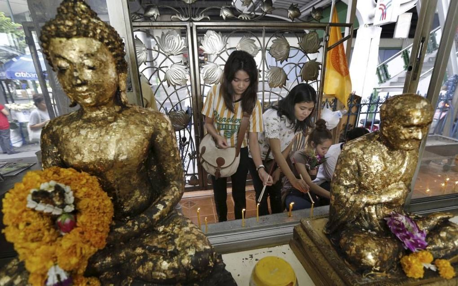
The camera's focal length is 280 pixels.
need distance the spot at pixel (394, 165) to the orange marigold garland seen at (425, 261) 9.0 inches.
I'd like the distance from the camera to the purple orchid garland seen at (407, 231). 26.0 inches.
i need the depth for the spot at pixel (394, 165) 27.0 inches.
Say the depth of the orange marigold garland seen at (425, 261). 25.3 inches.
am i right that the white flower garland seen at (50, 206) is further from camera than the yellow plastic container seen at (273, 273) No.
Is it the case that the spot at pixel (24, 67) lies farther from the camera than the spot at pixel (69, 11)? Yes.
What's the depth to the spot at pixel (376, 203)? 27.6 inches.
